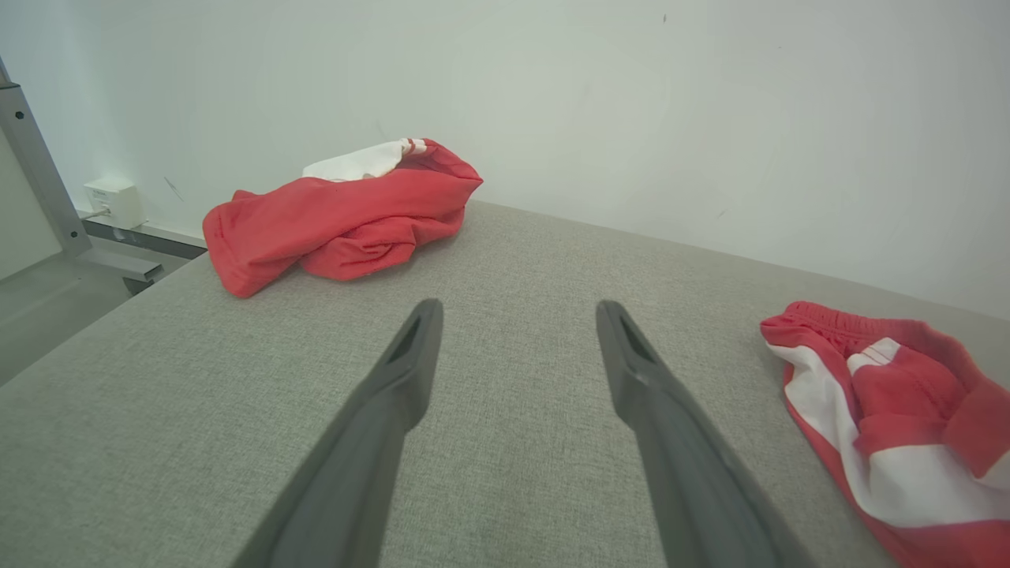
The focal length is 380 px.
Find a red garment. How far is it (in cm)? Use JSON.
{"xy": [340, 213], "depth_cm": 29.4}
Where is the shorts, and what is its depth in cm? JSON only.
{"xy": [884, 410], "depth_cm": 21.3}
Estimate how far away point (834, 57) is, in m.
0.494
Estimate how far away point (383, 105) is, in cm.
62.0
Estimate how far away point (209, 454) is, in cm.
18.9
